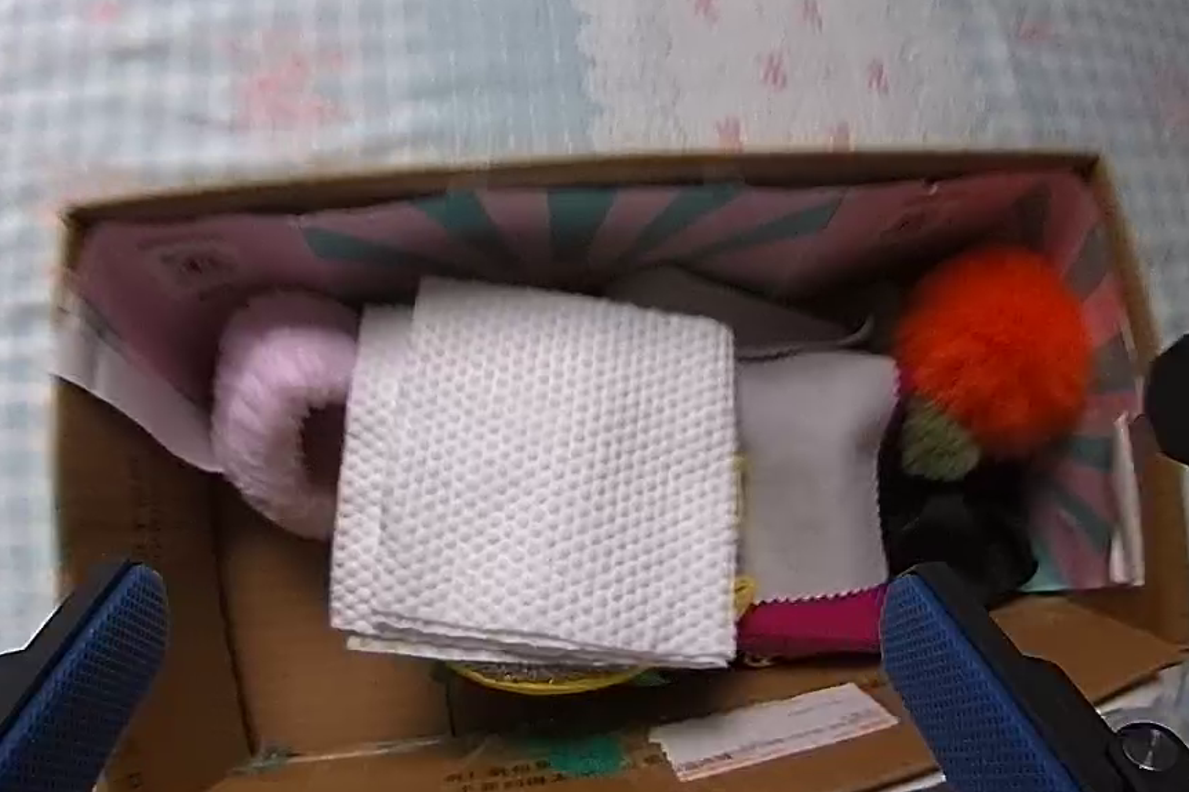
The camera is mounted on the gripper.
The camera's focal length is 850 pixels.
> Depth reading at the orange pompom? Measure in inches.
9.5
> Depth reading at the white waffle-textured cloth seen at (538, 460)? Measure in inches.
8.6
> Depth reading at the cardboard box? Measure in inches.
9.9
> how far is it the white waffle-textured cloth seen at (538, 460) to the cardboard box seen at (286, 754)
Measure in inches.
5.6
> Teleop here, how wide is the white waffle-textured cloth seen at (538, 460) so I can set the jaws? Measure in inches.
4.2
